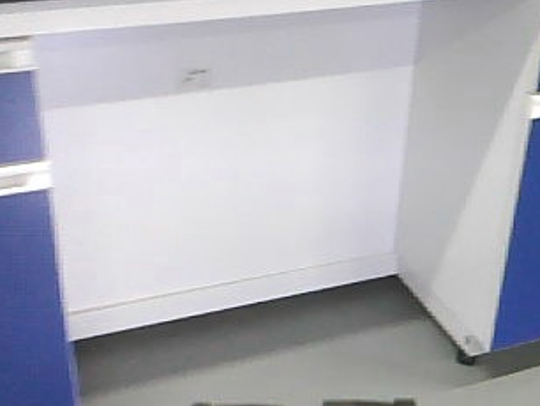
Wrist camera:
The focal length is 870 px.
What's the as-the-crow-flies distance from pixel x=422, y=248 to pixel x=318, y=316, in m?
0.24 m
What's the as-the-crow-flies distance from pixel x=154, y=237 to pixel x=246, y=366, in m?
0.28 m
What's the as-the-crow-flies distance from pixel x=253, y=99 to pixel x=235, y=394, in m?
0.50 m
